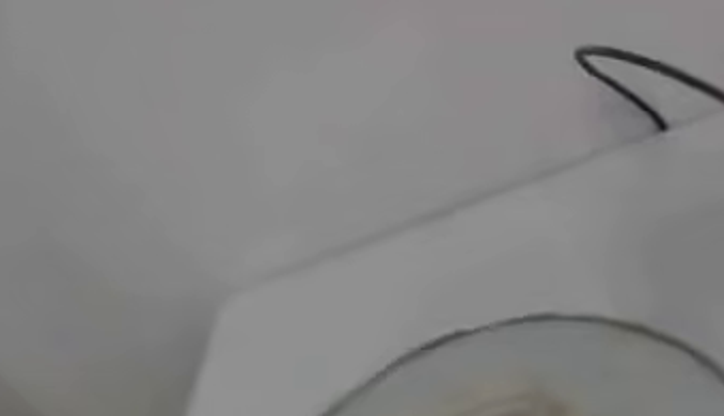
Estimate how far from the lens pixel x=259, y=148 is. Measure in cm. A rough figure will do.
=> 63 cm.
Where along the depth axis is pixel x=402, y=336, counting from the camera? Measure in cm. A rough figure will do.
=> 51 cm.
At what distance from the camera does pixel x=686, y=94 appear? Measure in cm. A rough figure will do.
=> 63 cm.
